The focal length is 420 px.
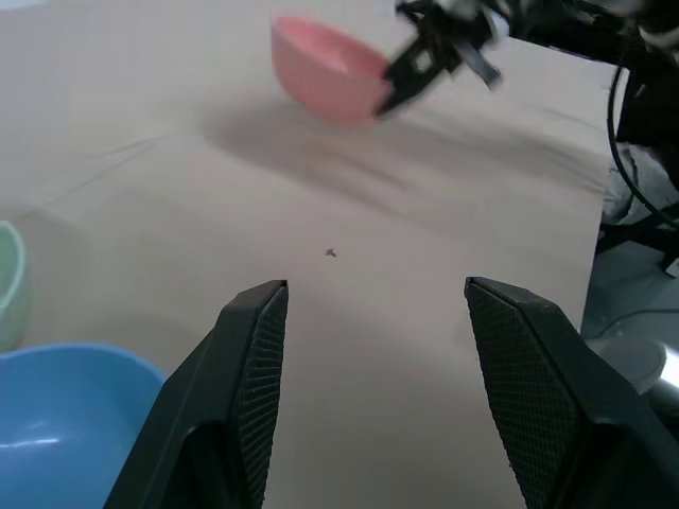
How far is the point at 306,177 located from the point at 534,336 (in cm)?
32.4

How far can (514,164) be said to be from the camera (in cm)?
43.1

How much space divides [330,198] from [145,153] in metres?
0.182

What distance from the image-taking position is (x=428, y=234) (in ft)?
1.120

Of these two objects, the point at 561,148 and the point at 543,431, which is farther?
the point at 561,148

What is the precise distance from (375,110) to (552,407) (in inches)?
14.17

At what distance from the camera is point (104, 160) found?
377 millimetres

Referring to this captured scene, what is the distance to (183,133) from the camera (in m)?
0.414

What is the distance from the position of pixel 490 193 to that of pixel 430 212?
0.073m

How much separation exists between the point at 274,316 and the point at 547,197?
386mm

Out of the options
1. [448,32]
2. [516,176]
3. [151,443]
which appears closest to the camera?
[151,443]

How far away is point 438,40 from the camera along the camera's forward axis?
34.3 cm

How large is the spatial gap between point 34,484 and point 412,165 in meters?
0.359

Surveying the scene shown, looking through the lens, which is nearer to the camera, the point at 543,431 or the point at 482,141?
the point at 543,431

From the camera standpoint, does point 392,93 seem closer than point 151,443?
No

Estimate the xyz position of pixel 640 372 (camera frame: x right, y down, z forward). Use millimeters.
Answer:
(273, 106, 374)

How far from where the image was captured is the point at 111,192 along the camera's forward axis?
34.8cm

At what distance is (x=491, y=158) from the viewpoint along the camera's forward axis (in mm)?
433

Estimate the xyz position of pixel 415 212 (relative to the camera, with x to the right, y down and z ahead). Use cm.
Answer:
(6.5, -3.8, 35.9)

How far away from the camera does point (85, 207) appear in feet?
1.089

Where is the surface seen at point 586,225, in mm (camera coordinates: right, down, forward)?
(224, -29, 376)

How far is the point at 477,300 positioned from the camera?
9.6 centimetres

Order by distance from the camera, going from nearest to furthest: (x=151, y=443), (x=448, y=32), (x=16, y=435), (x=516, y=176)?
1. (x=151, y=443)
2. (x=16, y=435)
3. (x=448, y=32)
4. (x=516, y=176)
